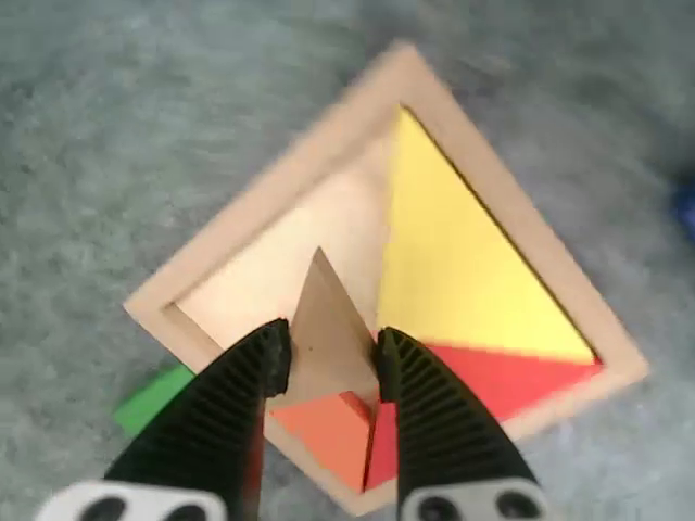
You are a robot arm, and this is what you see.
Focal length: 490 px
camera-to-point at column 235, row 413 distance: 92 millimeters.
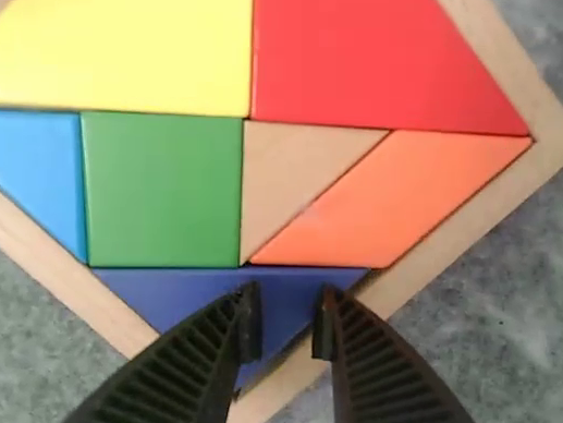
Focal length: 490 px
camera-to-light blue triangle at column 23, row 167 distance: 109 millimeters.
